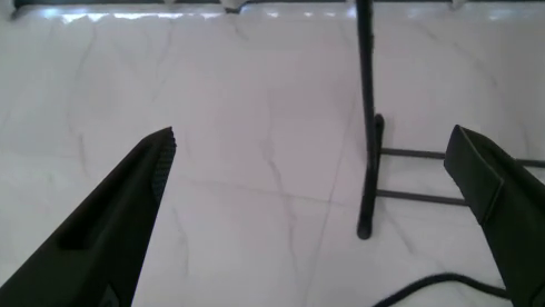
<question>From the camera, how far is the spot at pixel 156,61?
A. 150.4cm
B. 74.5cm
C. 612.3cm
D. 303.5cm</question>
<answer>A. 150.4cm</answer>
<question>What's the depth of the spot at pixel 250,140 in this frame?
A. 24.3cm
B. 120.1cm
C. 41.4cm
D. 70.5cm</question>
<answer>B. 120.1cm</answer>
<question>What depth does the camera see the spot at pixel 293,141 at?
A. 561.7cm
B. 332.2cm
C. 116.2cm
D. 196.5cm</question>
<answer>C. 116.2cm</answer>
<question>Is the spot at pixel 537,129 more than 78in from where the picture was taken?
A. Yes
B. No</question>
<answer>B. No</answer>
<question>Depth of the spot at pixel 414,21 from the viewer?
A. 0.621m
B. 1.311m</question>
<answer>B. 1.311m</answer>
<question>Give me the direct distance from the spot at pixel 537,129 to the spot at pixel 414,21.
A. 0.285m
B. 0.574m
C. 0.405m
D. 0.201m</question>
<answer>B. 0.574m</answer>
